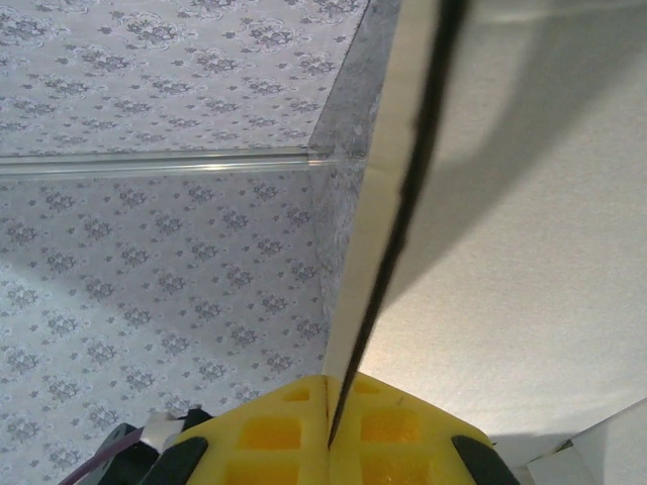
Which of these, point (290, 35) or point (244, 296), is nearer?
point (290, 35)

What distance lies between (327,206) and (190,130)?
0.891ft

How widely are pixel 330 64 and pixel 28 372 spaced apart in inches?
28.84

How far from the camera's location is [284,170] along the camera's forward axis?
0.838m

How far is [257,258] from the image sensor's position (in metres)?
0.804

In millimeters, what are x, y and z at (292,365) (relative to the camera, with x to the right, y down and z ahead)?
(-64, 244, 788)

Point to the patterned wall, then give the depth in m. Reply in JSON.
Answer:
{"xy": [152, 254], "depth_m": 0.765}

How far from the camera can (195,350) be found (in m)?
0.757

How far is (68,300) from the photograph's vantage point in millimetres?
725

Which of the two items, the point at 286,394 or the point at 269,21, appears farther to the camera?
the point at 269,21

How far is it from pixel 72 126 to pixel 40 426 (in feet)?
1.716

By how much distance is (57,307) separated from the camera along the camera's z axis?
0.720 m

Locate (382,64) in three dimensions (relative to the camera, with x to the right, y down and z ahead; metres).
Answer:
(0.057, -0.176, 0.387)

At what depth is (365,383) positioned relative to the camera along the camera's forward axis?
83 millimetres

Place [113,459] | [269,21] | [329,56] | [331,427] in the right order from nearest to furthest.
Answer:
1. [331,427]
2. [113,459]
3. [269,21]
4. [329,56]

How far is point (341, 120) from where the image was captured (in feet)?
1.816

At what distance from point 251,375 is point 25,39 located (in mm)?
618

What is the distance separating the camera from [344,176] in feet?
1.831

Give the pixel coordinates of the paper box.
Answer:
(506,254)
